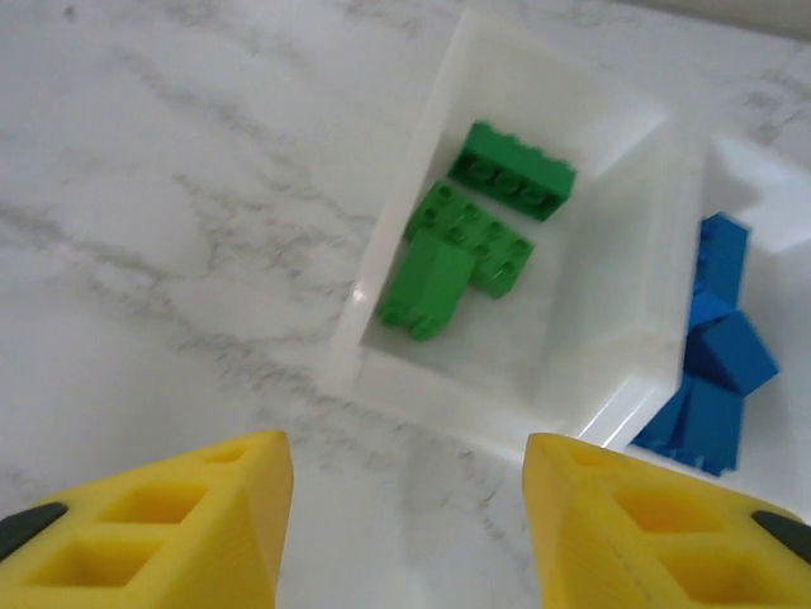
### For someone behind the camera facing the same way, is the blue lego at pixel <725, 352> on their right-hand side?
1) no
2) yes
2

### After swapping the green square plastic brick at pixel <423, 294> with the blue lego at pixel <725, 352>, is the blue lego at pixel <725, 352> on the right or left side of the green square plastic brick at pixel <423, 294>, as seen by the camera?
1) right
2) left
2

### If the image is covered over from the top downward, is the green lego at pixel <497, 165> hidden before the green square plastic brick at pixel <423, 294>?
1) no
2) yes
2

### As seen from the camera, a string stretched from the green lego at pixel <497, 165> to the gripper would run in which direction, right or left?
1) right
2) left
2

